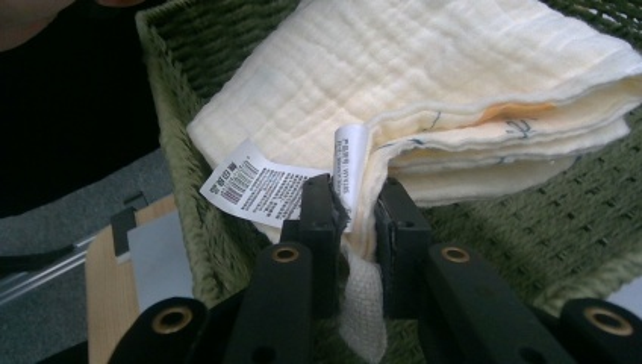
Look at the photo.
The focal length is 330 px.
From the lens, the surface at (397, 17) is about 5.8 inches away.
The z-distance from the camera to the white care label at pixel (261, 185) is 5.2 inches.
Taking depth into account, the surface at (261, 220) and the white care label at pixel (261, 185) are 0.8 inches apart.
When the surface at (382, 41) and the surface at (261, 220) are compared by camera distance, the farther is the surface at (382, 41).
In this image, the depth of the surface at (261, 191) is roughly 5.1 inches.
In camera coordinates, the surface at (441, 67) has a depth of 5.0 inches.
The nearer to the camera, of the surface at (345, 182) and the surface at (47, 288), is the surface at (345, 182).
